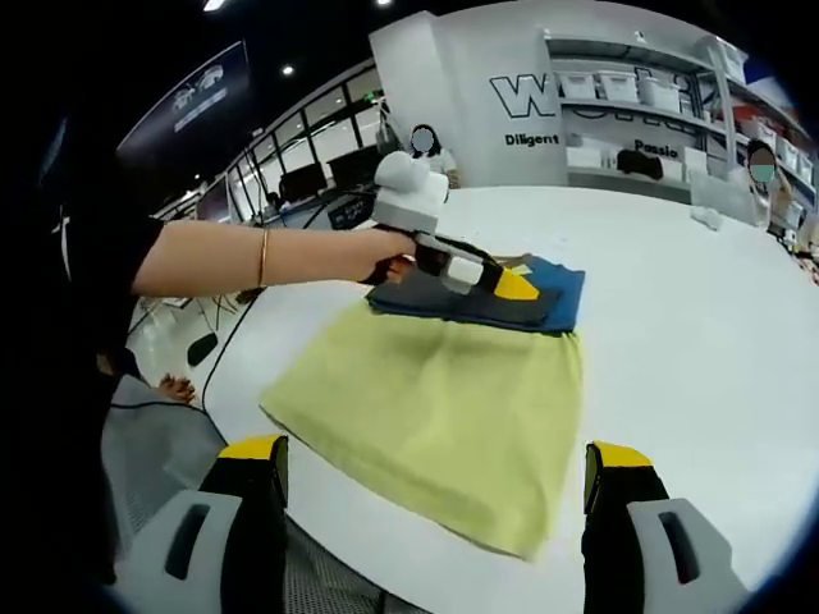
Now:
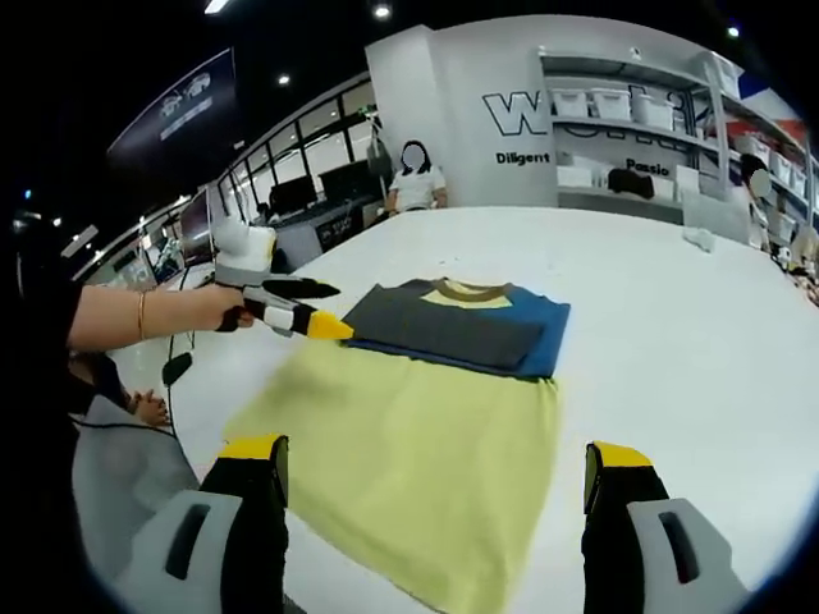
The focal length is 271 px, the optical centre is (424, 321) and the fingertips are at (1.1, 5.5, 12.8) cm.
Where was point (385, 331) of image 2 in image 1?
[417, 296]
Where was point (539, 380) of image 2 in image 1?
[562, 334]
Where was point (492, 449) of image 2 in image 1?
[524, 394]
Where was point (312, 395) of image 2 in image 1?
[351, 357]
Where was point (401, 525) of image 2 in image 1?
[444, 466]
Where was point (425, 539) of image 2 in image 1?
[468, 478]
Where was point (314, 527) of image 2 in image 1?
[357, 478]
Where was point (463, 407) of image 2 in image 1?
[496, 358]
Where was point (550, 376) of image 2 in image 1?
[571, 330]
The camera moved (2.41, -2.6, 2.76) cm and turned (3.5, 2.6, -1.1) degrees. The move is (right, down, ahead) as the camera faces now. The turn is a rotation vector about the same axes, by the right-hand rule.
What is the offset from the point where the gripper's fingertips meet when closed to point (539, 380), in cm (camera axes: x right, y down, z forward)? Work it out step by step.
In image 1: (562, 334)
Lens distortion: too large to triangulate
Depth ≈ 26.1 cm
Right of the camera ≈ 12.0 cm
Down from the camera ≈ 6.1 cm
From the fingertips = (right, down, depth) - fingertips = (12.0, 6.1, 26.1) - (1.1, 5.5, 12.8) = (10.9, 0.6, 13.3) cm
Between the fingers? no
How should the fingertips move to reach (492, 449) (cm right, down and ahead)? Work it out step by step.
In image 1: (524, 394)
Lens distortion: too large to triangulate
Depth ≈ 20.9 cm
Right of the camera ≈ 5.8 cm
Down from the camera ≈ 11.0 cm
From the fingertips = (right, down, depth) - fingertips = (5.8, 11.0, 20.9) - (1.1, 5.5, 12.8) = (4.7, 5.5, 8.1) cm
Between the fingers? no
